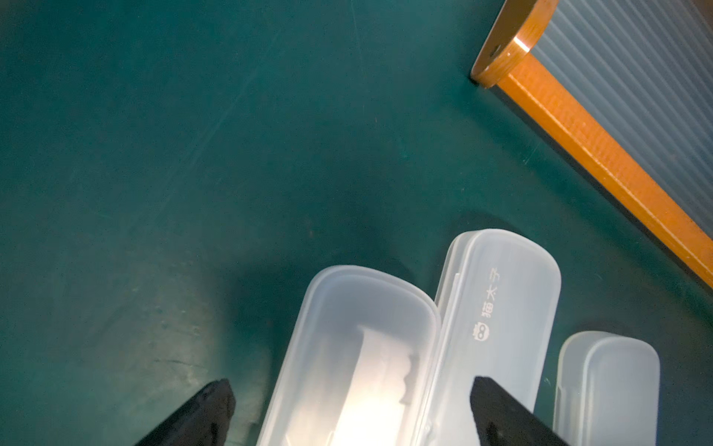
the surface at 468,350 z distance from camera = 13.4 cm.
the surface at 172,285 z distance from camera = 11.3 cm.
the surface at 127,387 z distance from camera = 10.9 cm.
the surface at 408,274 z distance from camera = 14.3 cm.
